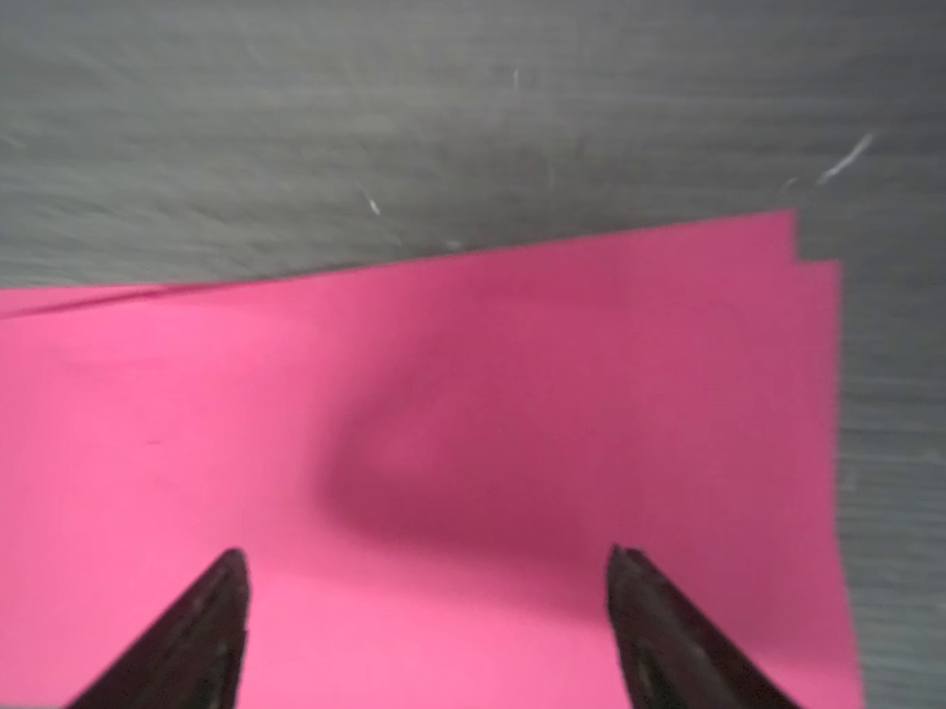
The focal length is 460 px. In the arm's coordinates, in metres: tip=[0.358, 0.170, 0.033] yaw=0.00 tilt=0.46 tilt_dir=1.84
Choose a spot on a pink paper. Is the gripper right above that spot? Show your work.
Pink paper: at (417, 429)
Where the gripper would land: (458, 522)
Offset right in the image ≈ -0.011 m
Offset up in the image ≈ 0.021 m
Image right, in the arm's axes = (cos(yaw), sin(yaw)) = (cos(0.00), sin(0.00)) = (1.000, 0.000)
Image up, in the arm's axes = (-sin(yaw), cos(yaw)) = (0.000, 1.000)
Move = offset right × image right + offset up × image up = -0.011 × (1.000, 0.000) + 0.021 × (0.000, 1.000) = (-0.011, 0.021) m
New position = tip + move = (0.358, 0.170) + (-0.011, 0.021) = (0.347, 0.191) m
Length of the move = √((-0.011)² + 0.021²) = 0.024 m
Lined up (within 0.02 m)? 0.024 ≥ 0.02, so no
